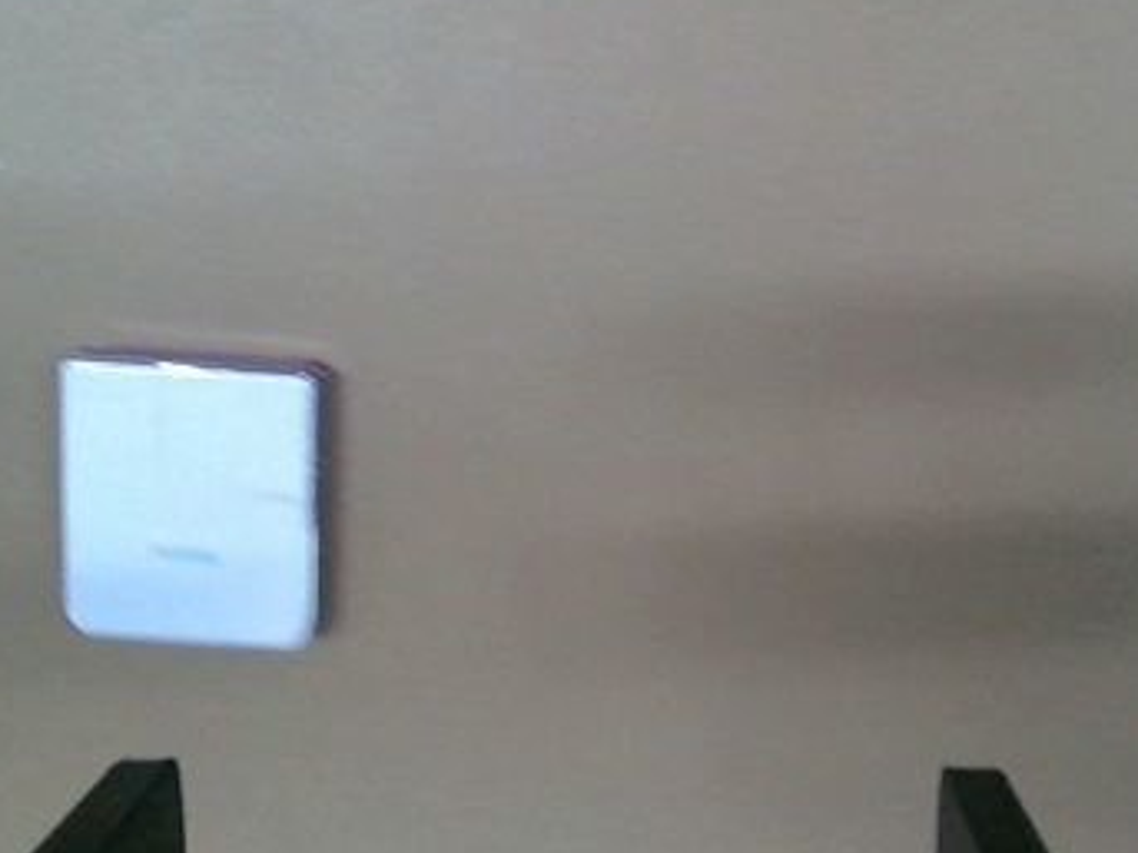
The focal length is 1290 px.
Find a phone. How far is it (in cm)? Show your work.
Position in the image: (187, 496)
Edge pixels: (187, 644), (196, 355)
Size in the image = sqrt((196 - 187)^2 + (644 - 355)^2) = 289 px
Actual size: about 8.7 cm
Depth = focal length * actual size / size in the image = 1290 * 8.7 / 289 = 38.8 cm
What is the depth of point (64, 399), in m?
0.372
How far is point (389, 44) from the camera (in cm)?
36.3
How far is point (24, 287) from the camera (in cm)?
38.2
